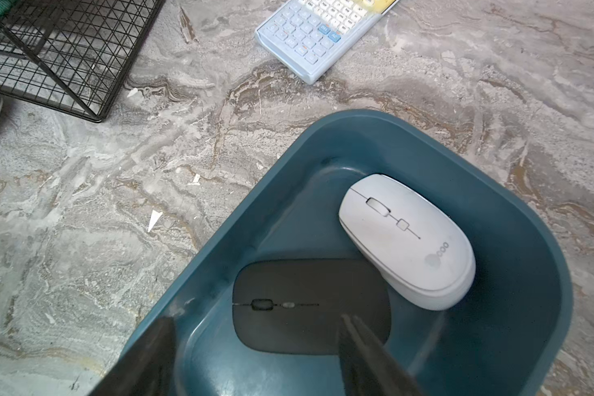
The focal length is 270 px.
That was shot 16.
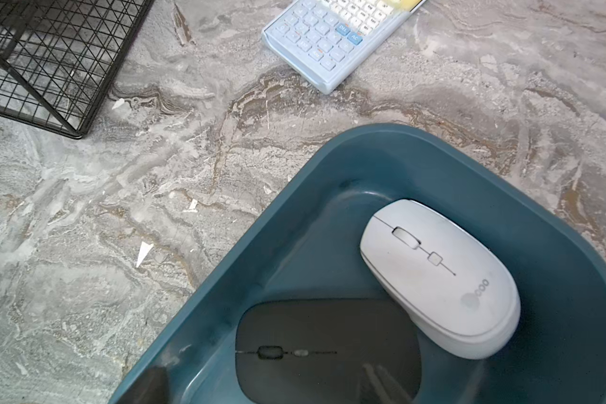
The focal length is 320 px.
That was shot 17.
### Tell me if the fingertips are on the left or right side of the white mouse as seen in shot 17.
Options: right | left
left

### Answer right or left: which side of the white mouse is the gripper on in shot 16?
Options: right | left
left

